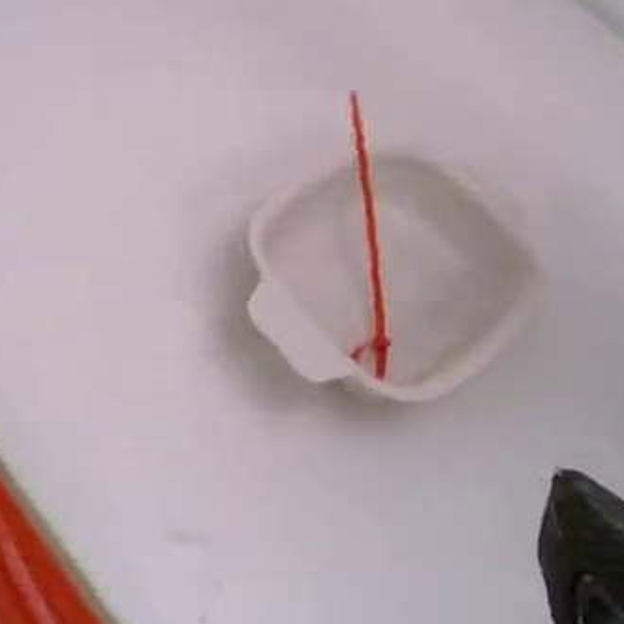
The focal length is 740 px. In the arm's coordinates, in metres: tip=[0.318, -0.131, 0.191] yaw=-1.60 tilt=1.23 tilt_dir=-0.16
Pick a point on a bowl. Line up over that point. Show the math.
Bowl: pixel (299, 326)
Spot straight below the gripper: below the image
Error right in the image ≈ 0.085 m
Error up in the image ≈ 0.178 m
Image right, in the arm's axes = (cos(yaw), sin(yaw)) = (cos(-1.60), sin(-1.60)) = (-0.029, -1.000)
Image up, in the arm's axes = (-sin(yaw), cos(yaw)) = (1.000, -0.029)
Move = error right × image right + error up × image up = 0.085 × (-0.029, -1.000) + 0.178 × (1.000, -0.029) = (0.176, -0.090) m
Target = tip + move = (0.318, -0.131) + (0.176, -0.090) = (0.494, -0.221) m
Length of the move = √(0.176² + (-0.090)²) = 0.198 m
Lined up already (within 0.02 m)? 0.198 ≥ 0.02, so no
